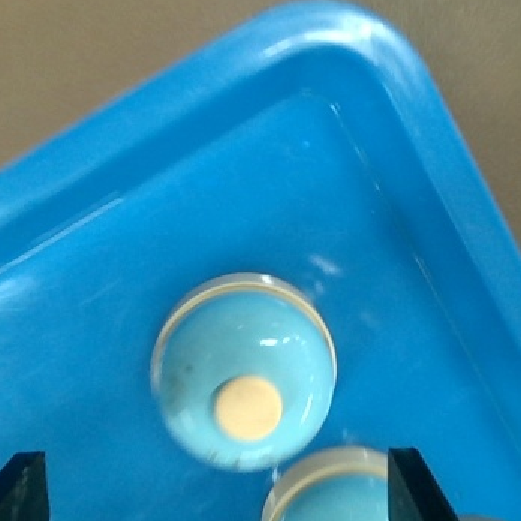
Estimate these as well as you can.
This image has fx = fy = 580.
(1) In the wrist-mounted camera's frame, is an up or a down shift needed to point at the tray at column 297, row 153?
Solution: up
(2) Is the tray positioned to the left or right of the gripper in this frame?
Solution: right
